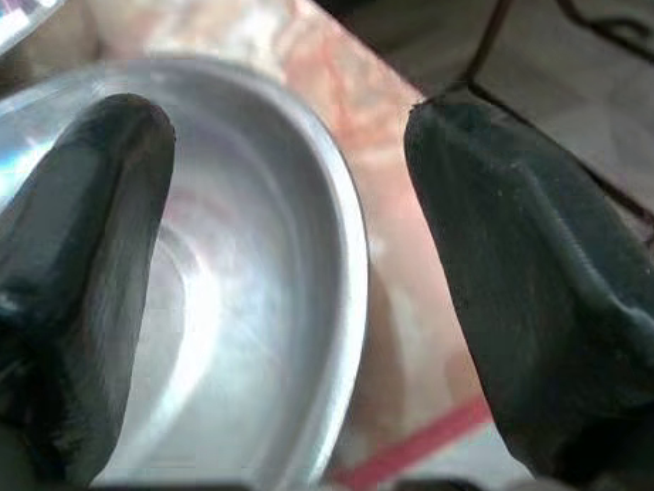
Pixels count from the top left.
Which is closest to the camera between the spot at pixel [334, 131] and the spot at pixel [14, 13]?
the spot at pixel [334, 131]

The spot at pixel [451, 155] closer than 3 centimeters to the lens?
no

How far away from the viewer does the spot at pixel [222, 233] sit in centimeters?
~16 centimeters

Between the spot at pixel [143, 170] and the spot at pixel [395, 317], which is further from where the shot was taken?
the spot at pixel [395, 317]

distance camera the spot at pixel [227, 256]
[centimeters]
~16 centimeters

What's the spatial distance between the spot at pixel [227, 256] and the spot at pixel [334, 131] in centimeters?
~5 centimeters

